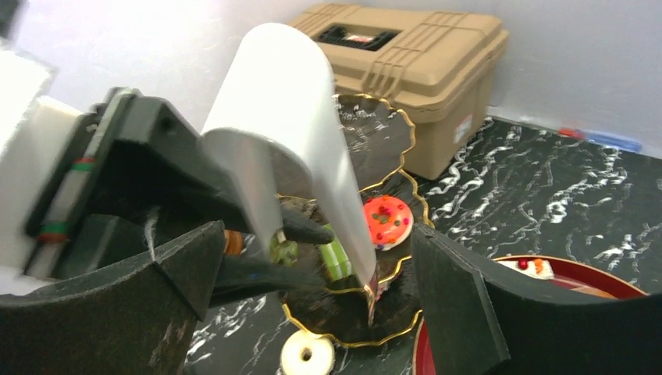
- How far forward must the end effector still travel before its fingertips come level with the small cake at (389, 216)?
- 14.9 cm
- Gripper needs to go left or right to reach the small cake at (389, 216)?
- Right
